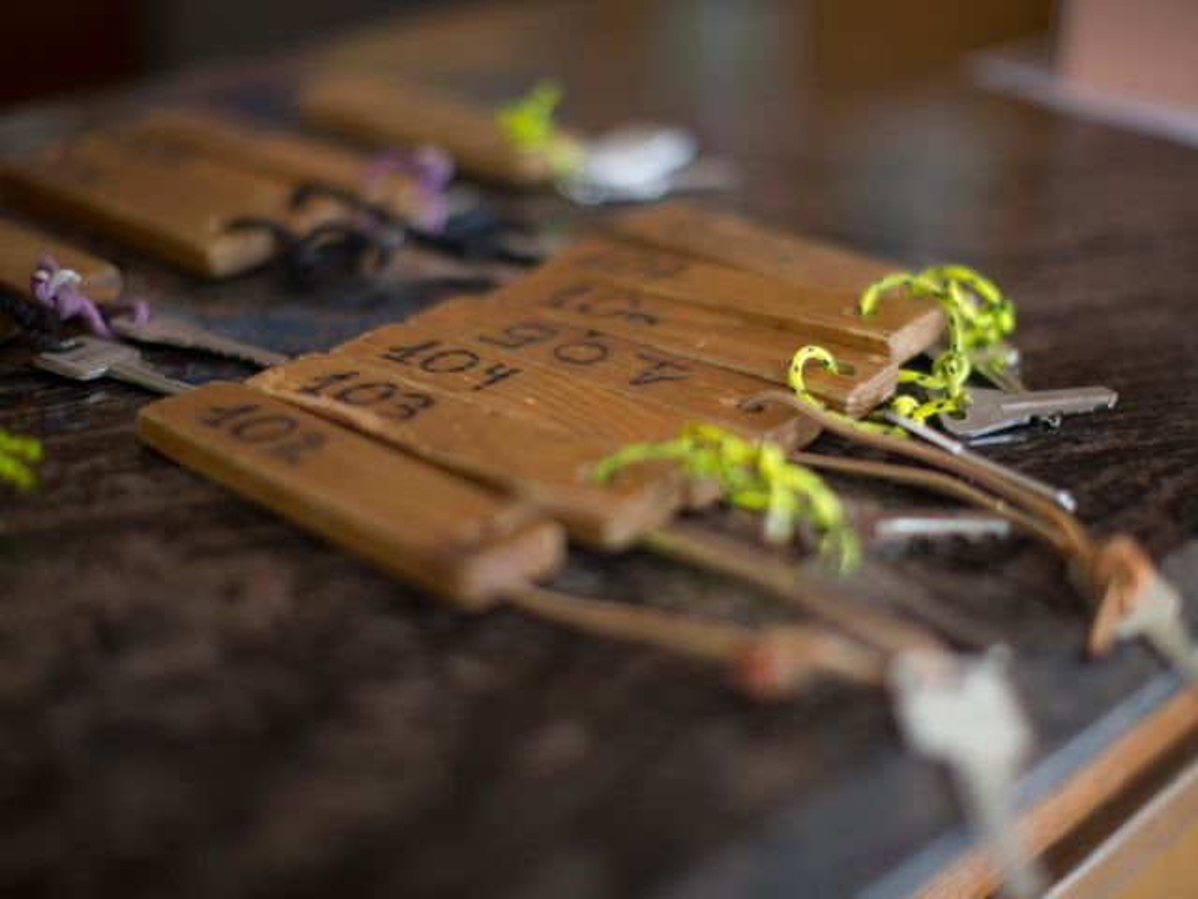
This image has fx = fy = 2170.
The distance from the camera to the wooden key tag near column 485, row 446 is 439 mm.
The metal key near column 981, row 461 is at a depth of 442 mm.
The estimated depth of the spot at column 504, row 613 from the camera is 415 mm.
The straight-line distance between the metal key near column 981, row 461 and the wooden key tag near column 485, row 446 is 101 mm.
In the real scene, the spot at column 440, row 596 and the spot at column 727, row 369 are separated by 94 mm, point to point.
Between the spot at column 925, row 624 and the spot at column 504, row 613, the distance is 80 mm.
